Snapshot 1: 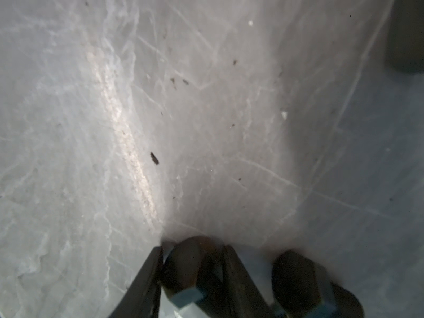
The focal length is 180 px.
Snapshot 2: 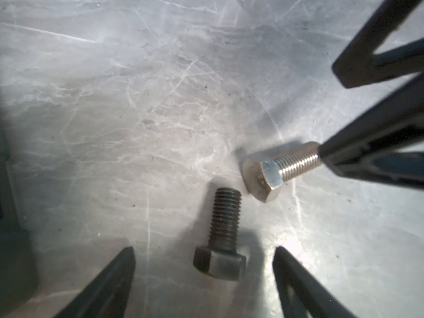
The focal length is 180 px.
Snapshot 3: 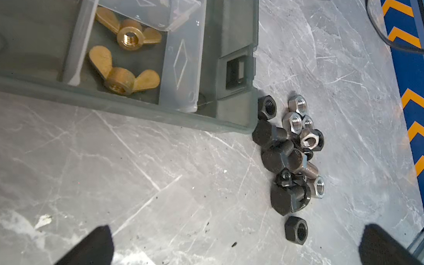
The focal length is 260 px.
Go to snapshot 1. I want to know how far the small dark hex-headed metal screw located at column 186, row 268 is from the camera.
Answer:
Depth: 80 mm.
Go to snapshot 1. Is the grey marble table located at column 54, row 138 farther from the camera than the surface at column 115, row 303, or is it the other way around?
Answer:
Farther: the surface at column 115, row 303
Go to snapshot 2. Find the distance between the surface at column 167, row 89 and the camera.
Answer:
Somewhere near 121 mm.
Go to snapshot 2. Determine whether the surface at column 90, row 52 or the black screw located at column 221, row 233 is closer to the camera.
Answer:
Pretty sure it's the black screw located at column 221, row 233.
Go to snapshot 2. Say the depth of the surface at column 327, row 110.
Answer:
135 mm from the camera.
